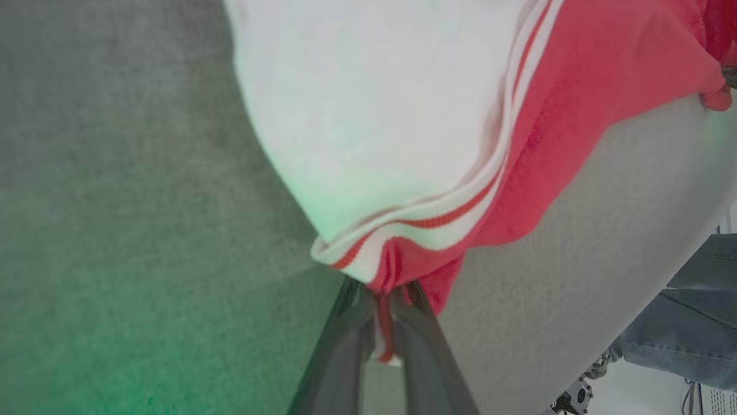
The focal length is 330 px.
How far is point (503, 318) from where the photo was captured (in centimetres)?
13.8

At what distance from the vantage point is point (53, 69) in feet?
0.265

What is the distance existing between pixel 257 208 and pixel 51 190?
0.047 meters

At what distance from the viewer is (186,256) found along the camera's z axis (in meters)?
0.092

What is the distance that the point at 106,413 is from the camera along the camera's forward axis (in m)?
0.085

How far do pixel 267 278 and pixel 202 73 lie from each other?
61mm

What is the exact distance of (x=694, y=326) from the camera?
25.51 inches

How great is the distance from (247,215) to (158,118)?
34 millimetres

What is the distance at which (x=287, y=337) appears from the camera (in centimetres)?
10.3

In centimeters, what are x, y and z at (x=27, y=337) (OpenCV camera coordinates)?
(-8.1, 3.1, 7.9)

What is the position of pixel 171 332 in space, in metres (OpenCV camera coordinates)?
(-0.053, 0.034, 0.091)

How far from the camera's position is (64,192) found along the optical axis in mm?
82

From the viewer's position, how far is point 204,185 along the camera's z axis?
3.67 inches

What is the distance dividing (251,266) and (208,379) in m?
0.034

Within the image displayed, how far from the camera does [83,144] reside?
0.272 feet

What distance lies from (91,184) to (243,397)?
71 mm

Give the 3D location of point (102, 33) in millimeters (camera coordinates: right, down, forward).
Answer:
(-67, -44, 85)

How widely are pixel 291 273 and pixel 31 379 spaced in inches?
2.60
